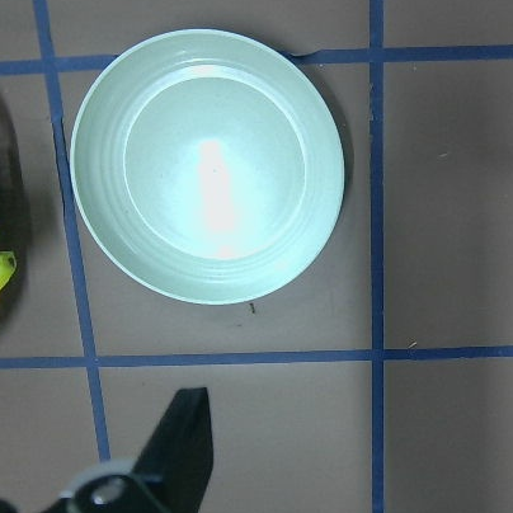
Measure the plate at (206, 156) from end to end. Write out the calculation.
Physical span ≈ 19.7 cm
Edge pixels: (206, 29), (206, 302)
Span in the image = 302 - 29 = 273 px
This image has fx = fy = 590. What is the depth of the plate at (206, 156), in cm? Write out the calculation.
Distance from the camera = focal length * physical span / span in the image = 590 * 19.7 / 273 = 42.6 cm
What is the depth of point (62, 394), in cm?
50.2
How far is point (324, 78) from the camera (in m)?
0.435
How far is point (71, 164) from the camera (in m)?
0.423
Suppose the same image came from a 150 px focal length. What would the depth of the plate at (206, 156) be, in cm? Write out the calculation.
Distance from the camera = focal length * physical span / span in the image = 150 * 19.7 / 273 = 10.8 cm
